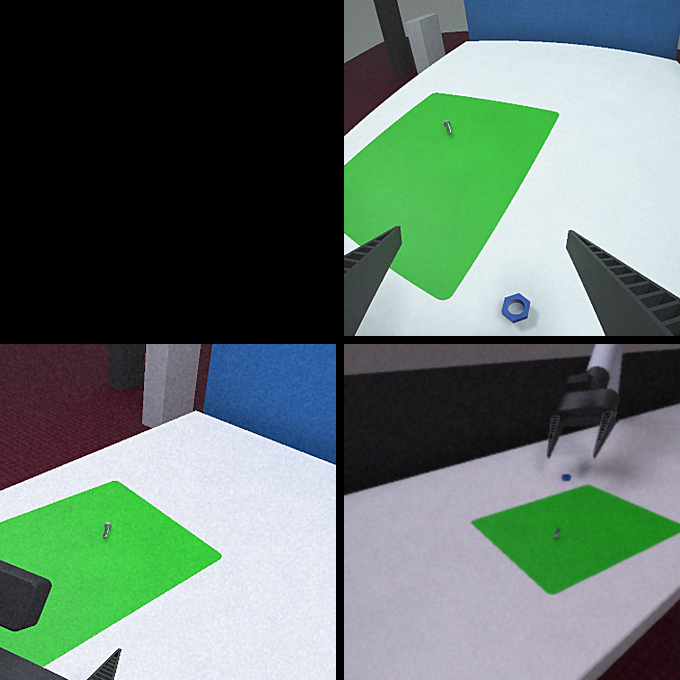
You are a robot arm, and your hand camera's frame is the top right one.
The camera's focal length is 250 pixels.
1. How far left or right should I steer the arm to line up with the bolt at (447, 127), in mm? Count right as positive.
-53
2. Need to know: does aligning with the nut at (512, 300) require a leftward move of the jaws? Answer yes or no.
No.
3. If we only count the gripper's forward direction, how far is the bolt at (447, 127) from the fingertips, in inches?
8.4
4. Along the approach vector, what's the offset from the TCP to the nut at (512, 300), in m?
0.012
